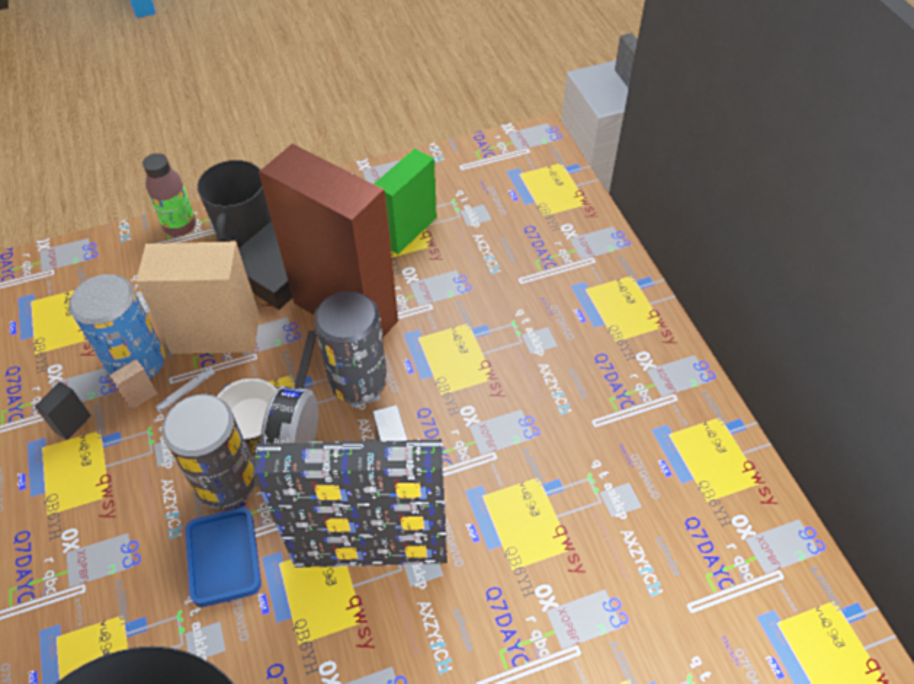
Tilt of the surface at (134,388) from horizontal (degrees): 90
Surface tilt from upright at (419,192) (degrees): 0
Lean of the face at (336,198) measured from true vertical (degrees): 90
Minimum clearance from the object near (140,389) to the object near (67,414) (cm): 3.8
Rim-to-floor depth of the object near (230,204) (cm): 7.5
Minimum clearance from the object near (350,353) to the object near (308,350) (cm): 2.6
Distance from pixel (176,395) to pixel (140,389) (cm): 3.9
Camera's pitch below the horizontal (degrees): 54
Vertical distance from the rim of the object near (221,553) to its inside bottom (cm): 0.8
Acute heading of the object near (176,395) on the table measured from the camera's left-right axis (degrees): 45
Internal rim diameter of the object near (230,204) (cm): 7.9
